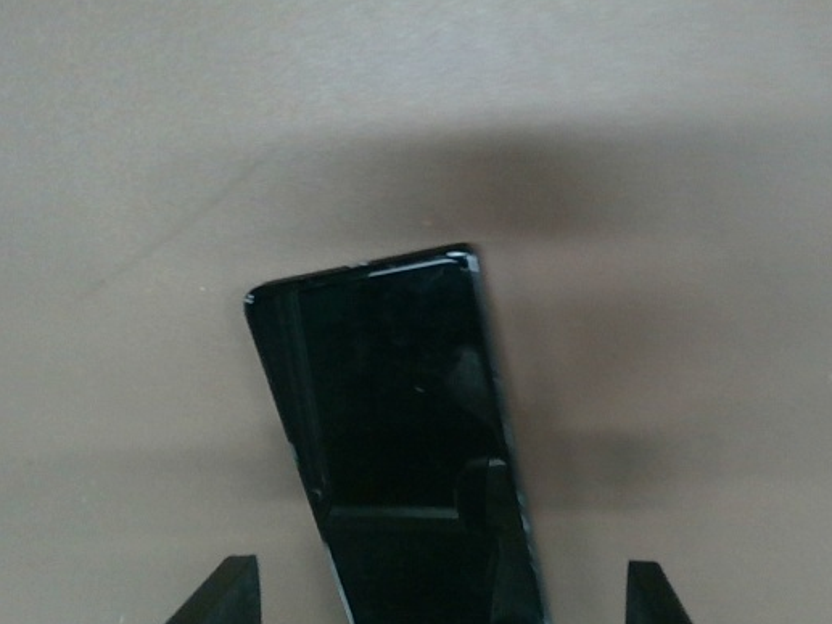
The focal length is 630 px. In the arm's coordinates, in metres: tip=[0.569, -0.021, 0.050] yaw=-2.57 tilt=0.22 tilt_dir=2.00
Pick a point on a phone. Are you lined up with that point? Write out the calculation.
Phone: at (398, 460)
Where the gripper would land: (459, 486)
Offset right in the image ~ -0.019 m
Offset up in the image ~ 0.009 m
Image right, in the arm's axes = (cos(yaw), sin(yaw)) = (cos(-2.57), sin(-2.57)) = (-0.841, -0.541)
Image up, in the arm's axes = (-sin(yaw), cos(yaw)) = (0.541, -0.841)
Move = offset right * image right + offset up * image up = -0.019 * (-0.841, -0.541) + 0.009 * (0.541, -0.841) = (0.021, 0.003) m
New position = tip + move = (0.569, -0.021) + (0.021, 0.003) = (0.590, -0.018) m
Distance to move = sqrt(0.021**2 + 0.003**2) = 0.021 m
Lined up (within 0.02 m)? 0.021 >= 0.02, so no
